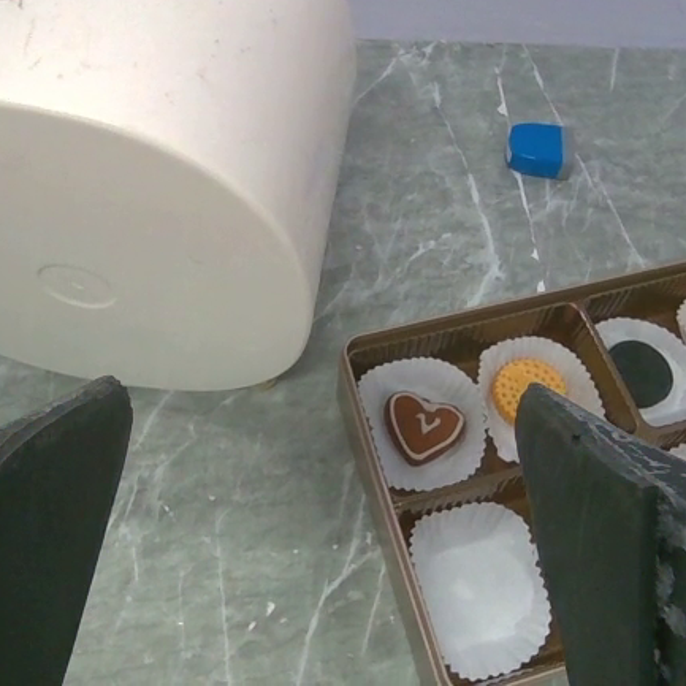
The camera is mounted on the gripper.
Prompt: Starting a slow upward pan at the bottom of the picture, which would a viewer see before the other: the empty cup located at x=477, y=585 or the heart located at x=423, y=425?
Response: the empty cup

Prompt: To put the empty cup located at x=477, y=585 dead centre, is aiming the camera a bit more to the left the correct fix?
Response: no

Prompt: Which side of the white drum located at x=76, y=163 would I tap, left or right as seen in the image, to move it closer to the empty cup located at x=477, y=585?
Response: left

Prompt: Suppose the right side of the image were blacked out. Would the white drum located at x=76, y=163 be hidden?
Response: no

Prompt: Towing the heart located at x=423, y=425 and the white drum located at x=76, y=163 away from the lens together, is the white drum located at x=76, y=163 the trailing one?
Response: yes

